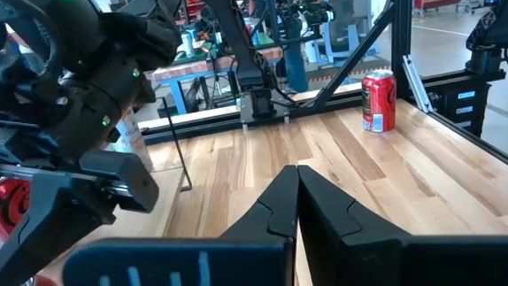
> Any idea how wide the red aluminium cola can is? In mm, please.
61
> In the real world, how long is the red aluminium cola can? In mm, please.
126
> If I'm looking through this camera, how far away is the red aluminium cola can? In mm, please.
557
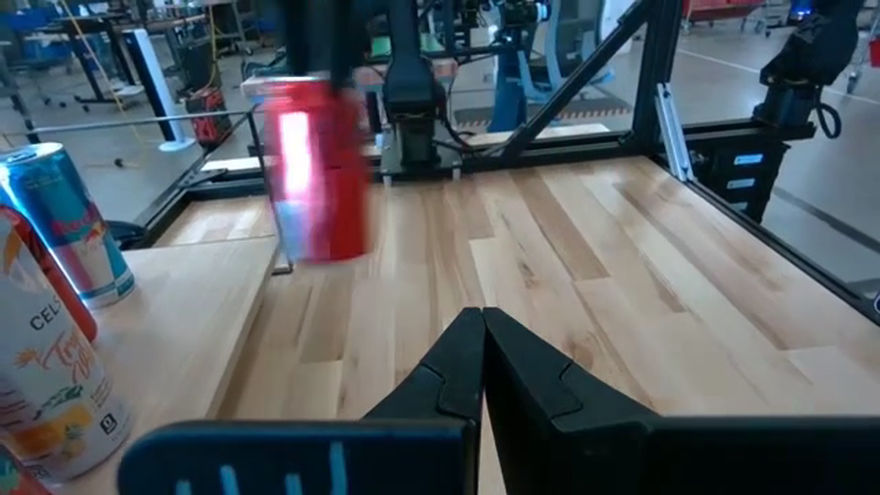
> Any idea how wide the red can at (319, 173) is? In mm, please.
62
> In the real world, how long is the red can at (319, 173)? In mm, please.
114
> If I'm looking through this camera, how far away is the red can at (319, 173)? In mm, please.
278
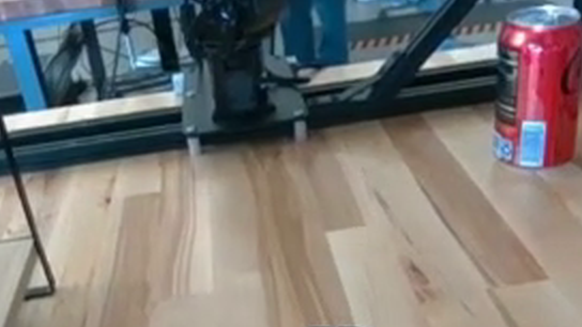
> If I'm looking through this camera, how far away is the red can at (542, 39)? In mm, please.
520
